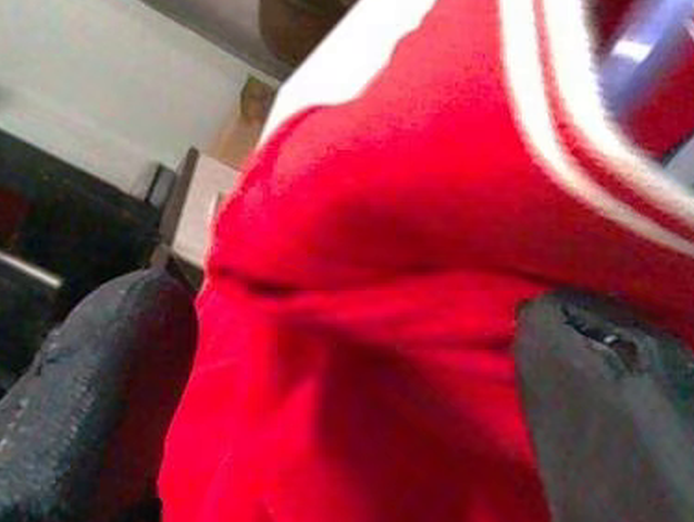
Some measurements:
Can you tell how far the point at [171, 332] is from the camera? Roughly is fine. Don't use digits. nine centimetres
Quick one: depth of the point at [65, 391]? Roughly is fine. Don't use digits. seven centimetres
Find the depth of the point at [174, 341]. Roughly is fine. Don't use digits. nine centimetres
